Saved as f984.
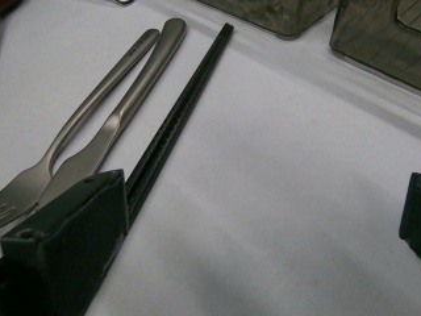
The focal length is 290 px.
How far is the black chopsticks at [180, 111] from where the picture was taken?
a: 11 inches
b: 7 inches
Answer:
b: 7 inches
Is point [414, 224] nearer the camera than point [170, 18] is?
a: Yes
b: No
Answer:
a: Yes
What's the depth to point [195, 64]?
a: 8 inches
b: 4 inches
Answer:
a: 8 inches
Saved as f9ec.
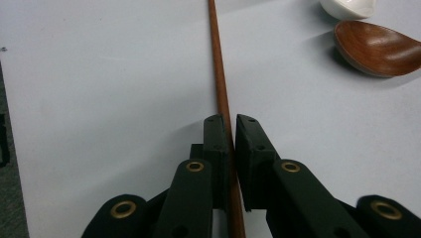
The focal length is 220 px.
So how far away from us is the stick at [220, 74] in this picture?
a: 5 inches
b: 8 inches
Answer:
a: 5 inches
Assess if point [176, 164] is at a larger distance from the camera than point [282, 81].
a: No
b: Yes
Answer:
a: No
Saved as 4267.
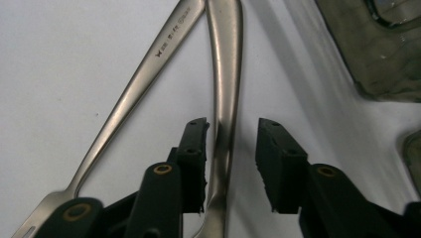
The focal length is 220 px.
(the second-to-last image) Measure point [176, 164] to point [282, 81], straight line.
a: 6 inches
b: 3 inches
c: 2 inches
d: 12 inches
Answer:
b: 3 inches
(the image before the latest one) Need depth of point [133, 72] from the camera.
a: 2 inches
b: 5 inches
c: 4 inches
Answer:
b: 5 inches
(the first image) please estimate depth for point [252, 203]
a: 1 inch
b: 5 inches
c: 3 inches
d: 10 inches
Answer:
b: 5 inches
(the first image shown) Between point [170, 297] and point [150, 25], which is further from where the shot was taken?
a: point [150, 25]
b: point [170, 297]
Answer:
a: point [150, 25]
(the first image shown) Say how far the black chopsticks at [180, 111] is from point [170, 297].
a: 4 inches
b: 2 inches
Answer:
a: 4 inches
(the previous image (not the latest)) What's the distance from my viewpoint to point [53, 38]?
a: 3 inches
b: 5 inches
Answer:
b: 5 inches
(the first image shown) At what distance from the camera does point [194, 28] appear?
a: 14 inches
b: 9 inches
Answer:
b: 9 inches
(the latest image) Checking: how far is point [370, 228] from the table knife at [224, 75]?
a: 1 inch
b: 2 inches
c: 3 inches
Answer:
c: 3 inches
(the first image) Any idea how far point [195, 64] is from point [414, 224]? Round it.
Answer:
6 inches
